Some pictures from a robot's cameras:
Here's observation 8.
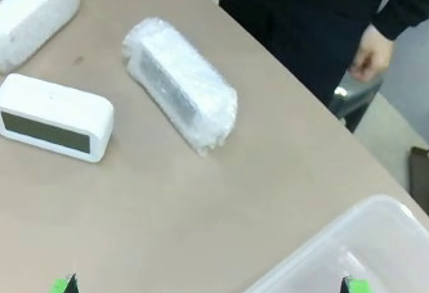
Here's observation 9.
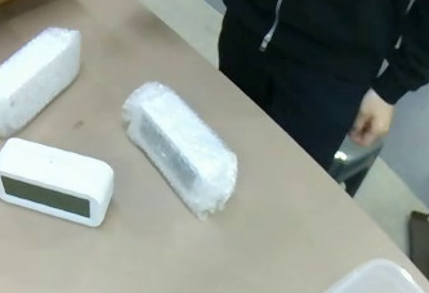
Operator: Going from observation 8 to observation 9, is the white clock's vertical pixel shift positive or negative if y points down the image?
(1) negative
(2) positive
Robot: 2
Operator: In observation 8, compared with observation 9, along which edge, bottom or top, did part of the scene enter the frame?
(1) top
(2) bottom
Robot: 2
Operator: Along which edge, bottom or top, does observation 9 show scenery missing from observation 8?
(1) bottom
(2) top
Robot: 2
